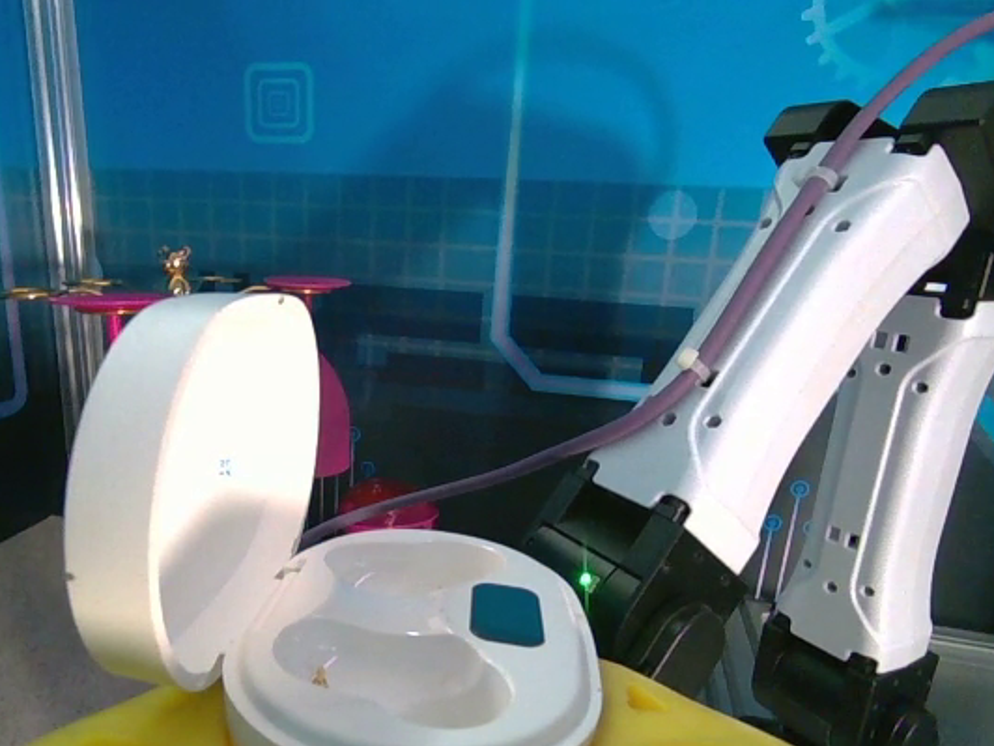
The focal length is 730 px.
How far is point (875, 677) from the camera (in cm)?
37.6
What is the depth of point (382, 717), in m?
0.07
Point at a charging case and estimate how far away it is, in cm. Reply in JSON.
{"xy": [411, 675], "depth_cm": 7.8}
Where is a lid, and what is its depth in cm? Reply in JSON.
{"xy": [170, 417], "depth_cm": 7.0}
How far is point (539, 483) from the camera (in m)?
0.78
